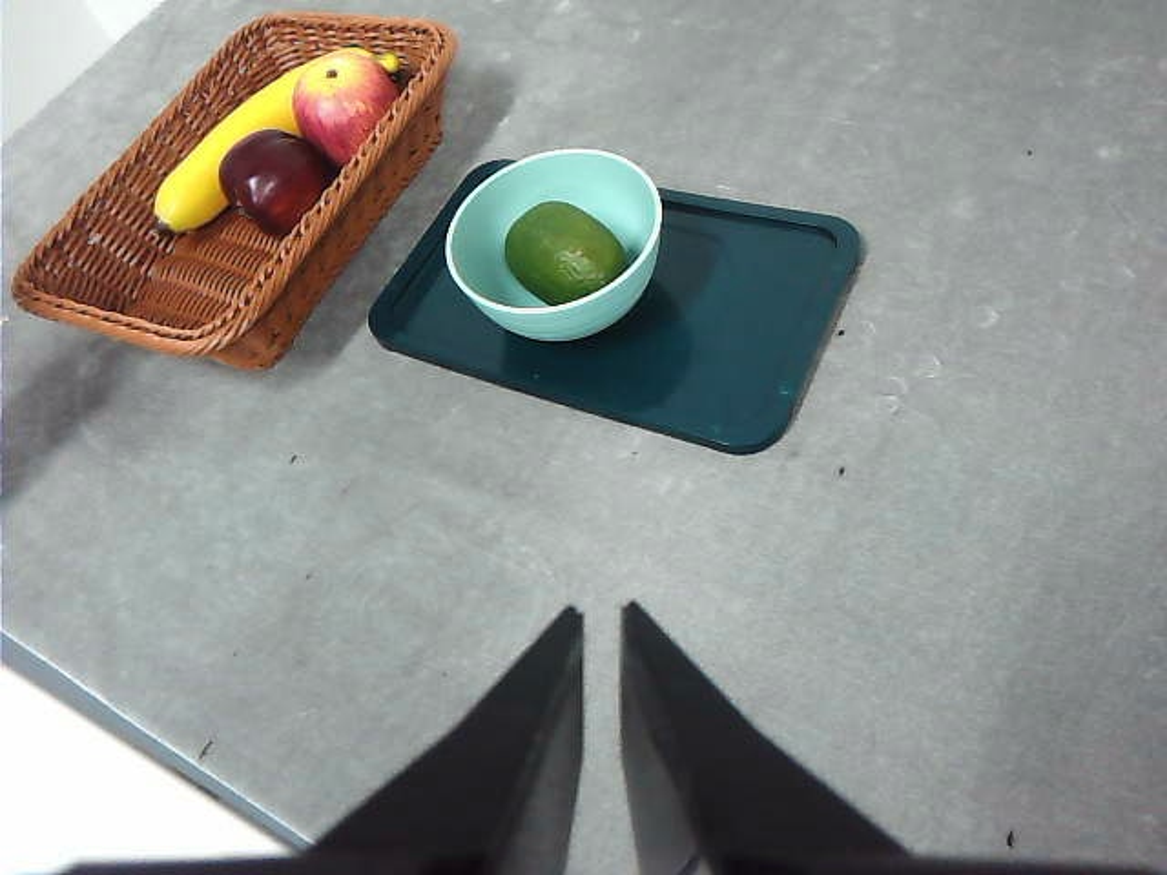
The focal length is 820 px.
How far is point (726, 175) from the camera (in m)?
0.52
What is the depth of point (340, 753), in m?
0.37
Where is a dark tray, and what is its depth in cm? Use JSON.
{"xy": [764, 347], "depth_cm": 44.4}
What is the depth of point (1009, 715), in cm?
32.9
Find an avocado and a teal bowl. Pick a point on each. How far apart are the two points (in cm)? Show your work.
Avocado: at (568, 254), depth ~ 43.8 cm
Teal bowl: at (478, 272), depth ~ 46.0 cm
Difference across the image ~ 5.1 cm
Depth difference = 46.0 - 43.8 = 2.2 cm
Straight-line distance = sqrt(difference across the image**2 + depth difference**2) = sqrt(5.1**2 + 2.2**2) = 5.6 cm
